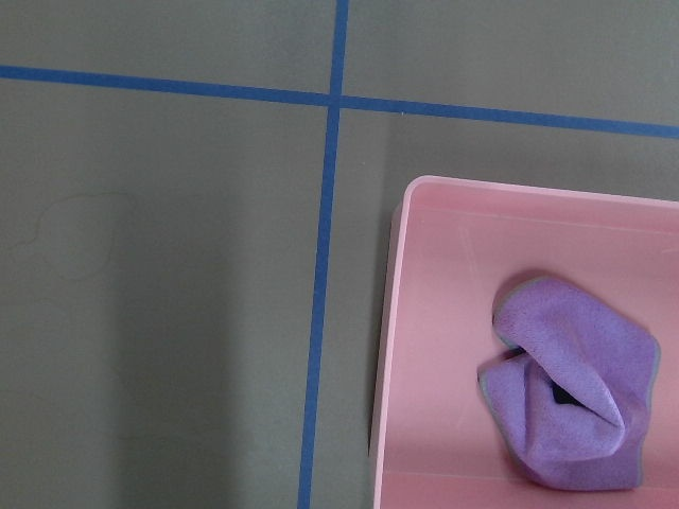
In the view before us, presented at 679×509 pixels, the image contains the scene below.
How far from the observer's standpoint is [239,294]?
0.41 metres

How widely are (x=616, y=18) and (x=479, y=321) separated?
286 mm

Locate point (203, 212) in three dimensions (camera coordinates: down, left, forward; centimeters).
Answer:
(-3.3, 11.3, 40.3)

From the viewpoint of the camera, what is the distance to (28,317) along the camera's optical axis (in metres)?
0.40

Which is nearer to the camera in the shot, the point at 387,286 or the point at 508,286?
the point at 387,286

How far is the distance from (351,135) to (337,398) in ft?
0.72

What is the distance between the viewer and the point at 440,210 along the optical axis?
1.347ft

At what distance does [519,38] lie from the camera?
41.4 cm

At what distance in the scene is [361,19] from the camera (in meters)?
0.41

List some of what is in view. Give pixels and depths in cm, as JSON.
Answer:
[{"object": "cloth", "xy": [573, 387], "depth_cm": 34.8}, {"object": "pink tray", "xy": [425, 349], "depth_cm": 41.3}]

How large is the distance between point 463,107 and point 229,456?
35.1 centimetres

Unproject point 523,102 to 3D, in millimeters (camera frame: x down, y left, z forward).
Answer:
(-128, -155, 416)

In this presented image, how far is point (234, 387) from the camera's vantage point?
0.41 metres

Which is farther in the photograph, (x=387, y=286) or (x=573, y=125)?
(x=573, y=125)

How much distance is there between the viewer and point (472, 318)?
1.365 feet

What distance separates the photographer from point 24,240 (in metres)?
0.40

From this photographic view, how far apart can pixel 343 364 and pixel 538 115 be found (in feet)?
0.88
